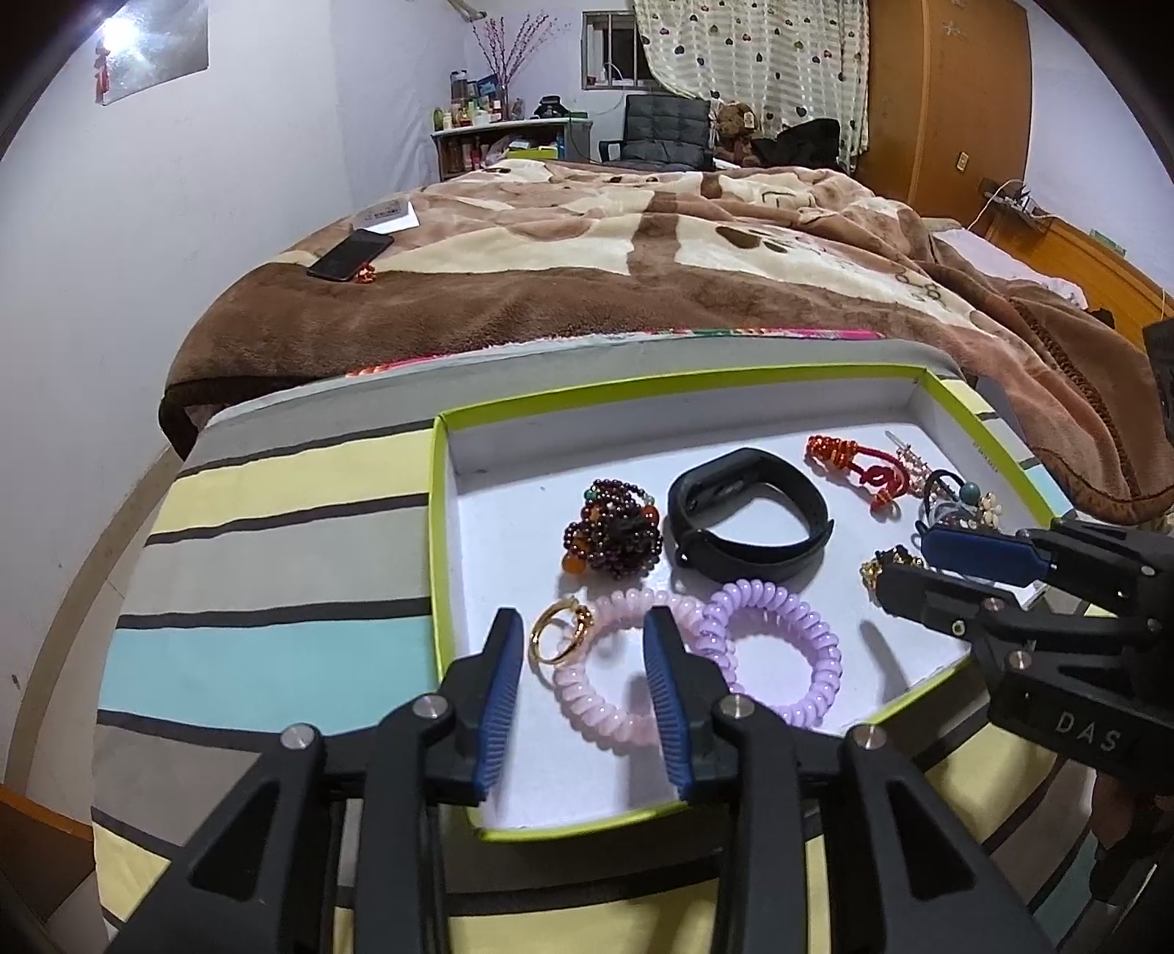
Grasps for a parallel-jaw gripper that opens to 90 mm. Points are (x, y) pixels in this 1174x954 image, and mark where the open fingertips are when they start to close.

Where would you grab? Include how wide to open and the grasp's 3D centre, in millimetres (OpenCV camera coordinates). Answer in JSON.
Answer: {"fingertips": [[570, 781], [578, 874]], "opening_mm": 27, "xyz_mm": [-2, 84, 96]}

